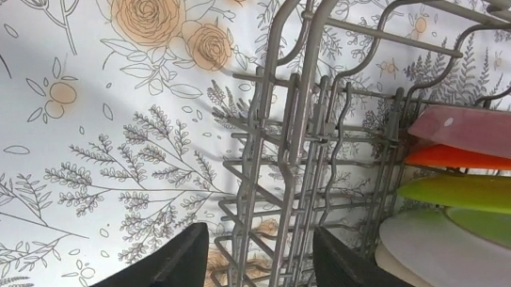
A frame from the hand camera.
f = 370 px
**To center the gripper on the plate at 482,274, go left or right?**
right

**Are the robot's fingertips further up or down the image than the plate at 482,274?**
Up.

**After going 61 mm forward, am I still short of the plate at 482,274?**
No.

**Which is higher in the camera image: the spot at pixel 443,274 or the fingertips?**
The fingertips.

